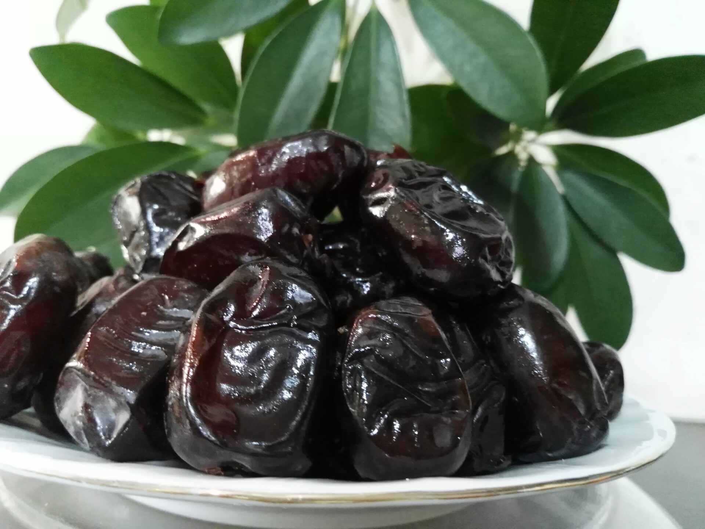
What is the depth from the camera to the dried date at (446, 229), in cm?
12.3
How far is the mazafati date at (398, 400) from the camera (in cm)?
10.9
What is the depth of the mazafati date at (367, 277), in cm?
14.2
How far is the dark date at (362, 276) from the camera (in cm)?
14.2
